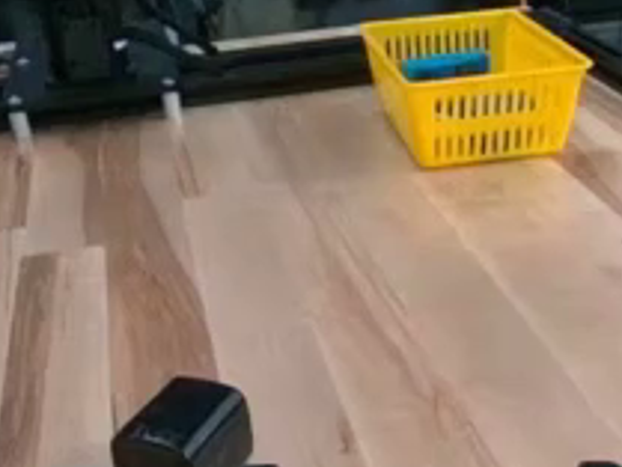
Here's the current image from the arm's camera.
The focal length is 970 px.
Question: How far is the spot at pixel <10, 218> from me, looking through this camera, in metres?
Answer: 0.591 metres

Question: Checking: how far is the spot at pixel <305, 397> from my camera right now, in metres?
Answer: 0.385 metres

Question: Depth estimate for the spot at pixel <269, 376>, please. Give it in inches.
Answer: 15.8 inches

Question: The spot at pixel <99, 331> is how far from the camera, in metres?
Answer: 0.451 metres

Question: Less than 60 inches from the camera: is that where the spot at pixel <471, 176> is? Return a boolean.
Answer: true

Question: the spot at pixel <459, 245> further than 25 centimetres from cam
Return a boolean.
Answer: true

